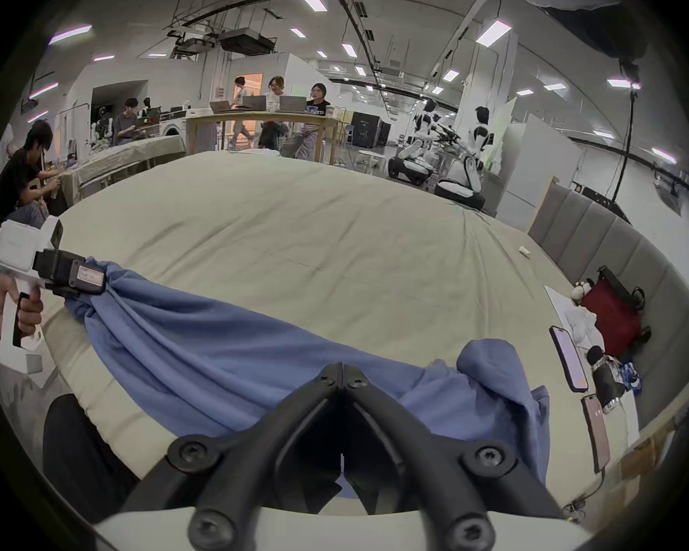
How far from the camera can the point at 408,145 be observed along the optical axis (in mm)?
3138

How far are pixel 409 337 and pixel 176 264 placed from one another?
13.87 inches

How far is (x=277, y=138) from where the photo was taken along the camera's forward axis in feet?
7.254

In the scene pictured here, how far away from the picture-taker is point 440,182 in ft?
8.535

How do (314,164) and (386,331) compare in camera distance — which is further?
(314,164)

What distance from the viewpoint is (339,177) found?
79.2 centimetres

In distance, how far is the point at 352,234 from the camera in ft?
1.396

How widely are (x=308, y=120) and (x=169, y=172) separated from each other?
127.6cm

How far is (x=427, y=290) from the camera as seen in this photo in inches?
13.01

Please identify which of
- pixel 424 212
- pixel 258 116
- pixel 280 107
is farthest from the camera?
pixel 280 107

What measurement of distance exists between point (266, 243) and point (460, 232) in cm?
54.9

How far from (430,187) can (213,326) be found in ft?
12.403

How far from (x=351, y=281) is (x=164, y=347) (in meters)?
0.250

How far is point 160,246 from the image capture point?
0.286m

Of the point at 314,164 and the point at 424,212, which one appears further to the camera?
the point at 314,164

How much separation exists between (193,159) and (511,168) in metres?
3.446

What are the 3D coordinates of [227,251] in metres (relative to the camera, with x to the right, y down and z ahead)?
(-0.189, -0.038, 0.311)

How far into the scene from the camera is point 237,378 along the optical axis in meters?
0.141

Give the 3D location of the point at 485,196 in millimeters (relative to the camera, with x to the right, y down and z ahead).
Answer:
(2336, -1298, 2885)

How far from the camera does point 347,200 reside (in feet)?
1.916

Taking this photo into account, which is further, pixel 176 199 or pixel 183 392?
pixel 176 199

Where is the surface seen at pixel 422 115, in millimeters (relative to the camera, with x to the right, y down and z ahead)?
(1234, -2555, 2635)

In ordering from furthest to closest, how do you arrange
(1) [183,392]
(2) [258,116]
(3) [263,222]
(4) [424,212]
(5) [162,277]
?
1. (2) [258,116]
2. (4) [424,212]
3. (3) [263,222]
4. (5) [162,277]
5. (1) [183,392]
